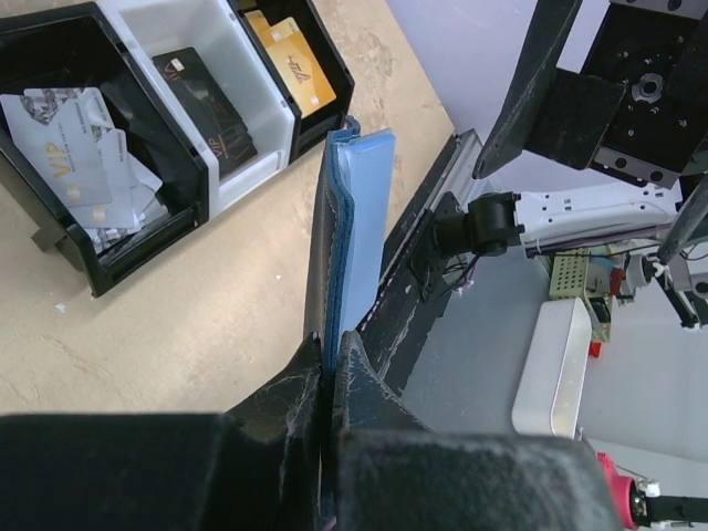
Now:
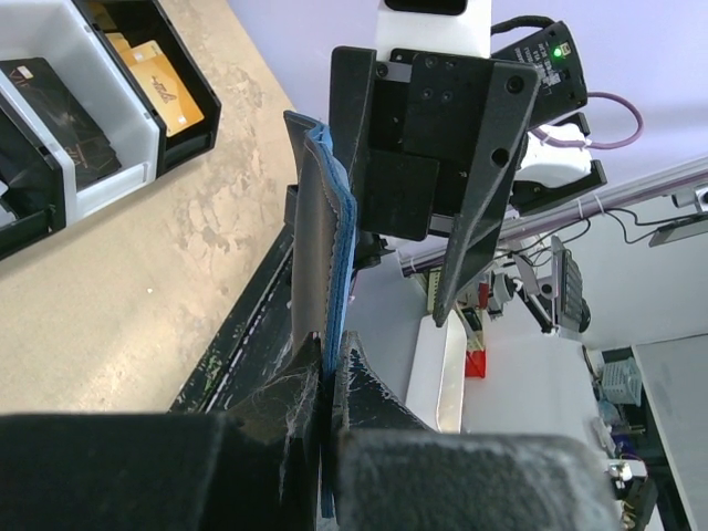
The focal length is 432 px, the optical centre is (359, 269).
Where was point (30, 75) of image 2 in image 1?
[181, 68]
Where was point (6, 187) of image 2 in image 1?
[160, 182]
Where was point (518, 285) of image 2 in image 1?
[658, 270]
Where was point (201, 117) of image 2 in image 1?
[334, 97]
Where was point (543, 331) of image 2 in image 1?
[684, 325]
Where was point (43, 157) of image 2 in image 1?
[192, 158]
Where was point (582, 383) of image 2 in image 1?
out of view
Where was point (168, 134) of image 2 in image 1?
[302, 117]
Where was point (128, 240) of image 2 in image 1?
[261, 227]
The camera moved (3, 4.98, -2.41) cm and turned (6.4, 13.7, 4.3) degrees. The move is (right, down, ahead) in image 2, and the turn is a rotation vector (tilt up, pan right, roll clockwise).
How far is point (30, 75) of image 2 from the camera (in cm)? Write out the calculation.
In image 1: (181, 68)
Lens distortion: small
Without the rotation = (181, 68) rotated by (-6.4, -13.7, -4.3) degrees = (41, 119)
Shift in y = 119 − 75 = 44 px
Pixels from centre = 119 − 269 = -150 px
Depth = (focal length × move down − pixels from centre × move ahead) / shift = (432 × 4.98 − (-150) × (-2.41)) / 44 = (2151.36 − 361.5) / 44 = 1789.86 / 44 = 40.7 cm
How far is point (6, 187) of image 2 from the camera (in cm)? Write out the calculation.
In image 1: (160, 182)
Lens distortion: small
Without the rotation = (160, 182) rotated by (-6.4, -13.7, -4.3) degrees = (16, 243)
Shift in y = 243 − 187 = 56 px
Pixels from centre = 243 − 269 = -26 px
Depth = (focal length × move down − pixels from centre × move ahead) / shift = (432 × 4.98 − (-26) × (-2.41)) / 56 = (2151.36 − 62.66) / 56 = 2088.7 / 56 = 37.3 cm
